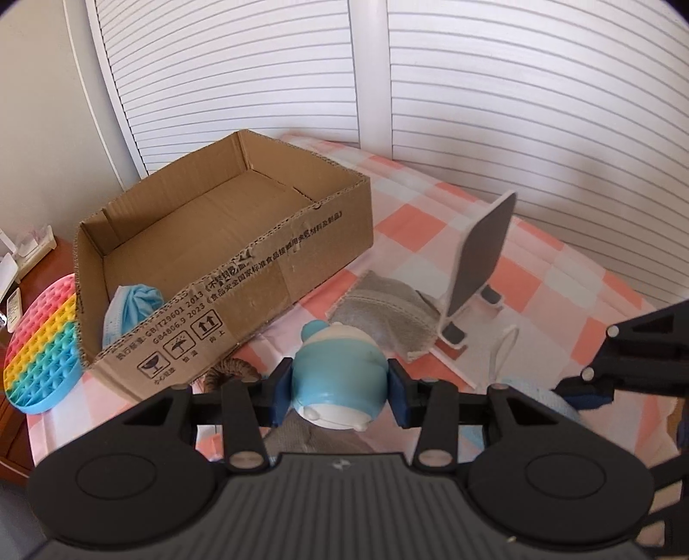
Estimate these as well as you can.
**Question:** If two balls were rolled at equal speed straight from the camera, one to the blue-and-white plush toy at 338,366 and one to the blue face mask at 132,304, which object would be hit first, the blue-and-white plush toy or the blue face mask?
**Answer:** the blue-and-white plush toy

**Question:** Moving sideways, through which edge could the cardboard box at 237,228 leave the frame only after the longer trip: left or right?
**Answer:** right

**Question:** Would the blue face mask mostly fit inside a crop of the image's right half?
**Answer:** no

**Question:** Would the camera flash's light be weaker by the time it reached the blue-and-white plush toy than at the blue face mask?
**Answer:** no

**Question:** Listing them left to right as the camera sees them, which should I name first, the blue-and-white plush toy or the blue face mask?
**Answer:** the blue face mask

